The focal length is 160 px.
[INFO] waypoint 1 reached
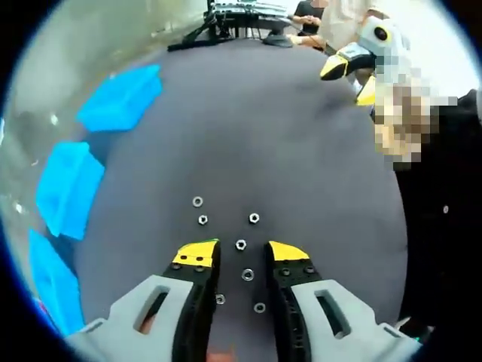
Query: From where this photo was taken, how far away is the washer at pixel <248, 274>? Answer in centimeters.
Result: Maybe 11.1 cm.
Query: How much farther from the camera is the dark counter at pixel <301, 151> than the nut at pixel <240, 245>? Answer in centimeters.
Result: Something like 4.6 cm.
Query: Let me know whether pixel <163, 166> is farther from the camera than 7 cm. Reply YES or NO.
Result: YES
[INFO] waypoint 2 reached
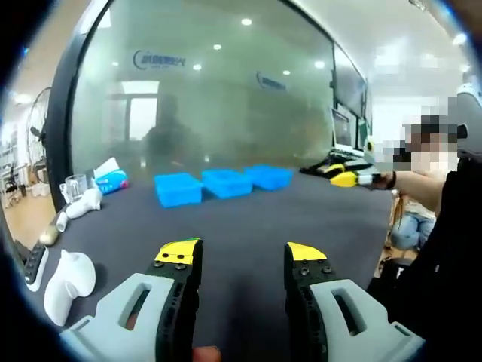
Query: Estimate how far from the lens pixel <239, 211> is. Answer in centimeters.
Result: 38.4 cm from the camera.
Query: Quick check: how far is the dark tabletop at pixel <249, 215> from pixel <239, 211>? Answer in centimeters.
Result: Estimated: 3.0 cm.
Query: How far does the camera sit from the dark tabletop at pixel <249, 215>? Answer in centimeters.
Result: 36.5 cm, roughly.
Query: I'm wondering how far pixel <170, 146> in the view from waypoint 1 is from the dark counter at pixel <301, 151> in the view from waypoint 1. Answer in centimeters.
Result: approx 15.1 cm
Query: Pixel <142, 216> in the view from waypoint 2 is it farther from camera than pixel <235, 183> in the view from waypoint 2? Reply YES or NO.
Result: NO
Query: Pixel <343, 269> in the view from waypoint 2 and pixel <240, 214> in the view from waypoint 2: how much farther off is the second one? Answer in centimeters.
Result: 19.1 cm more distance.
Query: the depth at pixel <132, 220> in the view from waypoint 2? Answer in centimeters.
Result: The camera is 28.8 cm from pixel <132, 220> in the view from waypoint 2.
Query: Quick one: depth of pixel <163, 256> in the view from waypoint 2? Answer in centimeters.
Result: I'd estimate 7.9 cm.
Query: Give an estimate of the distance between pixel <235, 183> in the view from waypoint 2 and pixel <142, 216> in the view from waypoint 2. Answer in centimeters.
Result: Somewhere around 27.4 cm.
